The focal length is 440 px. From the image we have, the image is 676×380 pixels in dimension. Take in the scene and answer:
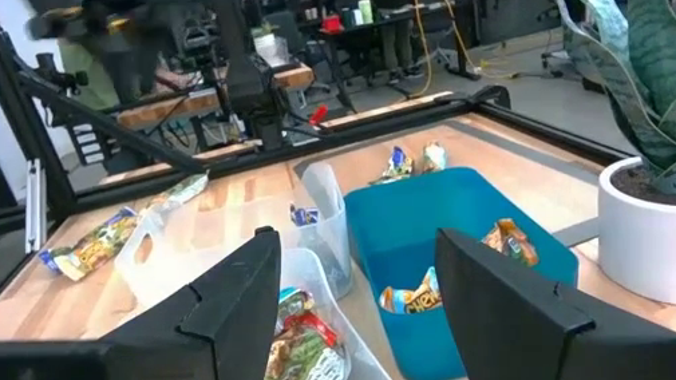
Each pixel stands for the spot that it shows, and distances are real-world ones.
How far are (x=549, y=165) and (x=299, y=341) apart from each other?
1.308 feet

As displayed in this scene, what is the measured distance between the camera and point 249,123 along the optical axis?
2.472ft

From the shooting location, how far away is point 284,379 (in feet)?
0.898

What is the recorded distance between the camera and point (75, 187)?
2.600 ft

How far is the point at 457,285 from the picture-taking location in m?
0.094

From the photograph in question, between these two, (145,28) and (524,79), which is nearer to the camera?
(145,28)

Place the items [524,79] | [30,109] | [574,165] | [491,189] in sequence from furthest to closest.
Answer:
[524,79]
[30,109]
[574,165]
[491,189]

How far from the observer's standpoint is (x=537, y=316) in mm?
67

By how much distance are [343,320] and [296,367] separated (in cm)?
4.1

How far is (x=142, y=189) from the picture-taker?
0.731 m

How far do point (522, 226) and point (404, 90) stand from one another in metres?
4.148

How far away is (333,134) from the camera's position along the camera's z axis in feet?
2.557

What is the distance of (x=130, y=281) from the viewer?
1.197 feet

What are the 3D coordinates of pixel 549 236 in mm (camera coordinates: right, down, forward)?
(139, 30, 291)

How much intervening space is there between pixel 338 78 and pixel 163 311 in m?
4.205

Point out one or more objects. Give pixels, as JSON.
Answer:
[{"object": "teal tray", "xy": [429, 225]}]

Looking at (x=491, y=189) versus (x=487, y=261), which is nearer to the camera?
(x=487, y=261)

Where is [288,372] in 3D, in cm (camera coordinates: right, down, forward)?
(-3.1, 11.5, 27.5)
